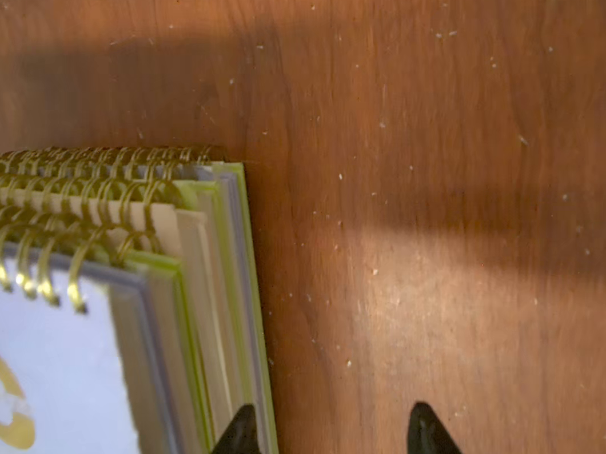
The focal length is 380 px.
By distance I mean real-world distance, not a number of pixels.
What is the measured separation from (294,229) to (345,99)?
51 millimetres

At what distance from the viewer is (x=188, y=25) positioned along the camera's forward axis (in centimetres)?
14.9

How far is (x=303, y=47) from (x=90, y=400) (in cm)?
11.4

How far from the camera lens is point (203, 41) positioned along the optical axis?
5.84 inches

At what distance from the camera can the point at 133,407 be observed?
0.315ft

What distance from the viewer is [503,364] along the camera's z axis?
0.425 ft

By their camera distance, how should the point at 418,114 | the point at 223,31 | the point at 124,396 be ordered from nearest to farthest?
the point at 124,396
the point at 418,114
the point at 223,31

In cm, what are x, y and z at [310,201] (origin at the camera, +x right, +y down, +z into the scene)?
(0.4, -0.9, 14.6)

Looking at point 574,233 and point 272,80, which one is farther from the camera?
point 272,80

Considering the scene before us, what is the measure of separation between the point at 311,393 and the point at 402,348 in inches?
1.93

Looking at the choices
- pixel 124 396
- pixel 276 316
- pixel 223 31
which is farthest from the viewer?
pixel 276 316

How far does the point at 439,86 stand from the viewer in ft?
0.38

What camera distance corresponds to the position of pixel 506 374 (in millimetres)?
130

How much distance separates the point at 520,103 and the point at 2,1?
0.23 metres

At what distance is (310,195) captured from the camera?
14.5 cm

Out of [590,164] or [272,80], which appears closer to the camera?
[590,164]

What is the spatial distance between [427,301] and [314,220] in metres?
0.05

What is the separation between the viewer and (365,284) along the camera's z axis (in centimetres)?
14.5

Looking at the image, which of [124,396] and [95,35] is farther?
[95,35]

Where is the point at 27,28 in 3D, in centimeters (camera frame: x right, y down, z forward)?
(-12.6, -8.6, 18.8)

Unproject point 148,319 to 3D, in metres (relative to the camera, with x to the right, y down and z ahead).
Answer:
(-0.035, 0.020, 0.095)

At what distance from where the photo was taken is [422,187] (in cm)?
12.6

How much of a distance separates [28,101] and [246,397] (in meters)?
0.17
